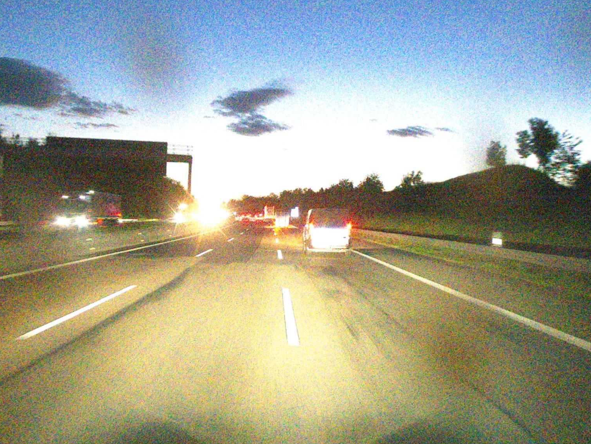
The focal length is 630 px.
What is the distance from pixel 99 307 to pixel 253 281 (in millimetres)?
5430

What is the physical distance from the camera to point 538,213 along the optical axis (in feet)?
106

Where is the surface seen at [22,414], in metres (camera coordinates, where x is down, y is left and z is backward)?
(1.43, 2.14, -4.92)

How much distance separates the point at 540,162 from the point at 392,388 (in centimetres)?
6974

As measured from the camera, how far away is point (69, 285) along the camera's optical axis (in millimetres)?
14155

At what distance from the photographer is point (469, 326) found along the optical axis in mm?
9548

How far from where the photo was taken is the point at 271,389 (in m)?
5.86

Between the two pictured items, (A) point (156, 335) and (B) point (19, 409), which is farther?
(A) point (156, 335)

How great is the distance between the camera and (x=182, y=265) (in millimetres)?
20465

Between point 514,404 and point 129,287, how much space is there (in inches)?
400

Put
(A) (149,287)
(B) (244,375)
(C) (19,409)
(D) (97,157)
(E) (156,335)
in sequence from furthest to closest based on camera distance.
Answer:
(D) (97,157) → (A) (149,287) → (E) (156,335) → (B) (244,375) → (C) (19,409)

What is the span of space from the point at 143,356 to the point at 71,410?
2.08m

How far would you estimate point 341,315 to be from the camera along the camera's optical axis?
10.4 metres

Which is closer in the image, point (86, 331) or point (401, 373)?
point (401, 373)

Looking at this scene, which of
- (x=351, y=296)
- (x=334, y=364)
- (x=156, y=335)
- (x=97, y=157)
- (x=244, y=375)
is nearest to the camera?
(x=244, y=375)

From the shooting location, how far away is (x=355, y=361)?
715 cm

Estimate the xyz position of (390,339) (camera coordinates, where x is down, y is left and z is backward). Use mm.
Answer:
(1486, -1260, -8379)

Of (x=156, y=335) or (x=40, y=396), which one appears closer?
(x=40, y=396)

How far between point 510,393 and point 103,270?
48.3 ft

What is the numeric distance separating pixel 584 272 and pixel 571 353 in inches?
383

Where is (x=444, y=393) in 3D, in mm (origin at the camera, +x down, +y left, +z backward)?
(1493, -1367, -5798)

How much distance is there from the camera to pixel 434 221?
4925 centimetres

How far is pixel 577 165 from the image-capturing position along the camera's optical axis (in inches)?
2671
